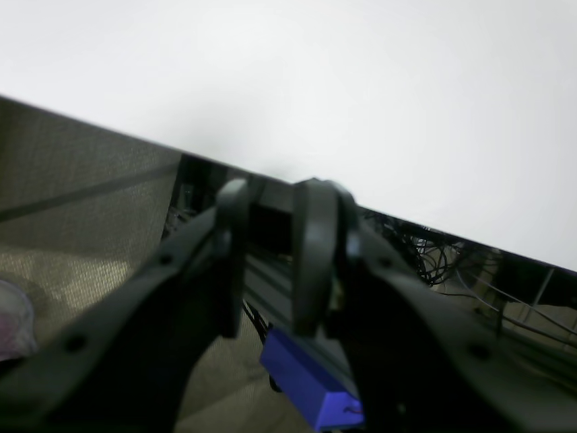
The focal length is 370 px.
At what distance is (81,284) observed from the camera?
0.840 metres

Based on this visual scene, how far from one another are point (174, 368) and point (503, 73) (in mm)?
253

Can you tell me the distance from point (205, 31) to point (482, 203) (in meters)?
0.204

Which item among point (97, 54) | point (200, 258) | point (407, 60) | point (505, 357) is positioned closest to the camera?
point (505, 357)

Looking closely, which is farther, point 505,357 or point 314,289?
point 314,289

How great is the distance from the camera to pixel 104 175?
2.688 ft

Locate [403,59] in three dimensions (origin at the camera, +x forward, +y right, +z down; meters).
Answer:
(0.191, 0.059, -0.081)

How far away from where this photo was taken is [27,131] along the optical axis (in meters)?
0.731

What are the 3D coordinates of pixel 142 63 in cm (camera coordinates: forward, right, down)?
(13.4, -5.3, -5.6)

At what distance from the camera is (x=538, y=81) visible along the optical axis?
250 mm

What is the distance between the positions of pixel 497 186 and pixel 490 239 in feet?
0.124

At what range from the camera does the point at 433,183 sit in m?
0.221

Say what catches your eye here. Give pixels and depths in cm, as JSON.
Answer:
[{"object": "blue block", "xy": [310, 384], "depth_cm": 33.3}]

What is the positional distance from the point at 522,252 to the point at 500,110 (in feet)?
0.388

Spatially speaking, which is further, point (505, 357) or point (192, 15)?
point (192, 15)

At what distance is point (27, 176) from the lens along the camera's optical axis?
749 mm

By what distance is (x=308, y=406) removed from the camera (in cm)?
32.9

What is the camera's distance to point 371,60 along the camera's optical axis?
0.597 ft
